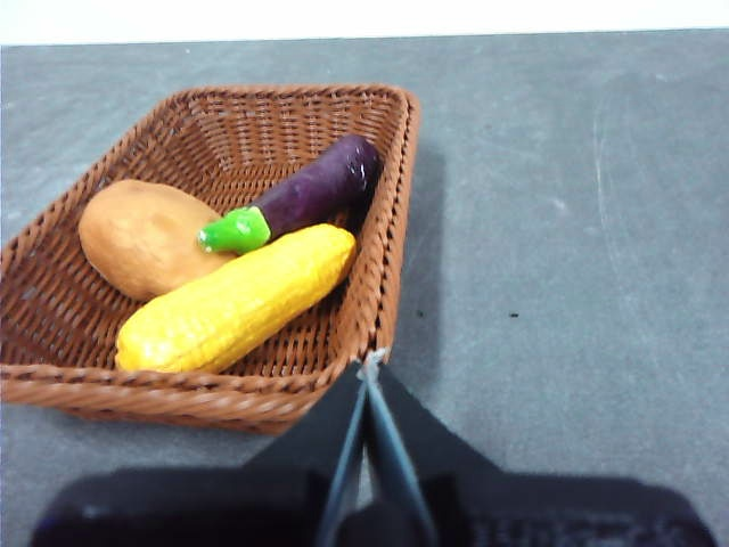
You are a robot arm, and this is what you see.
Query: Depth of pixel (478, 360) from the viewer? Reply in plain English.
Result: The camera sees pixel (478, 360) at a depth of 264 mm.
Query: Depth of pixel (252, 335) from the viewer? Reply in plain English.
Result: The camera sees pixel (252, 335) at a depth of 234 mm.
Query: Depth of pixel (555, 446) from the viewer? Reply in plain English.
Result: The camera sees pixel (555, 446) at a depth of 227 mm.
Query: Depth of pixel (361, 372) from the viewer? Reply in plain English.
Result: The camera sees pixel (361, 372) at a depth of 119 mm.
